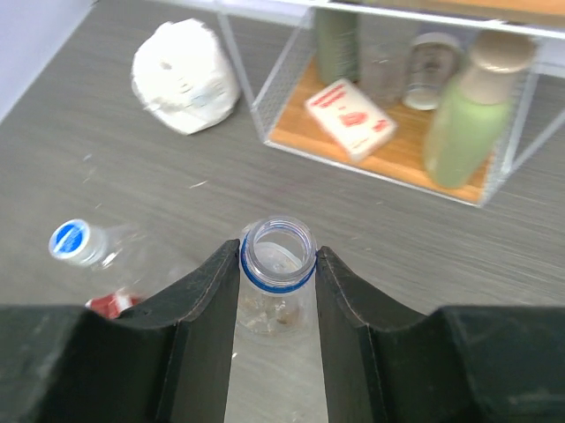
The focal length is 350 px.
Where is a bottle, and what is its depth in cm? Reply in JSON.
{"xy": [471, 118], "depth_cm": 31.7}
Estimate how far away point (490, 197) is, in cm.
42.6
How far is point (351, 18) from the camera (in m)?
0.404
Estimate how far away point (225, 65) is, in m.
0.478
